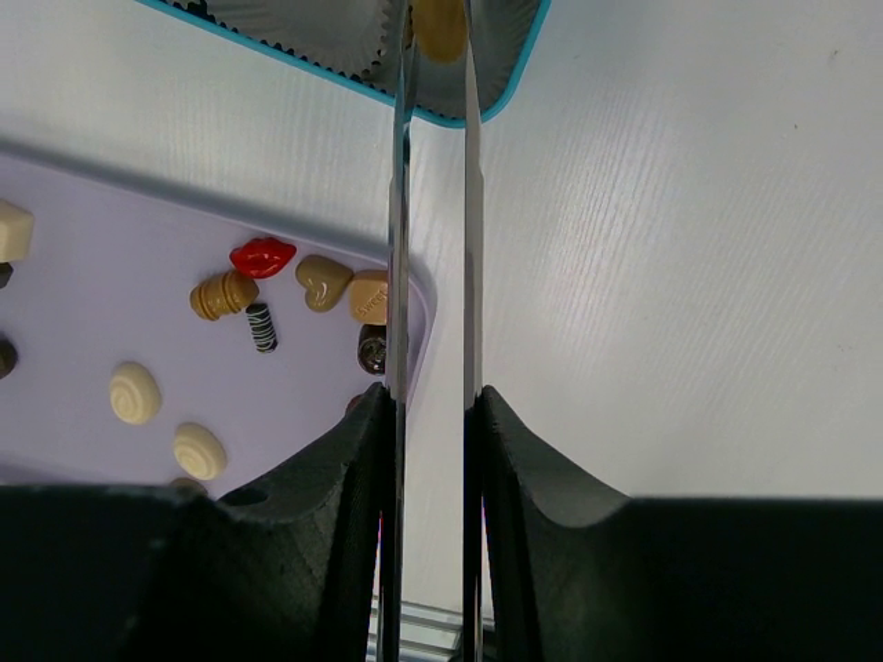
<question>If a text caption were centered exactly between the cream square and the tan heart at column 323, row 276, on which side of the caption would the cream square be: right or left?</question>
<answer>Left</answer>
<question>A tight bounding box around the tan heart must grow to also include the cream square. Which side edge has to be pushed outward, the left or right one?</question>
<answer>Left</answer>
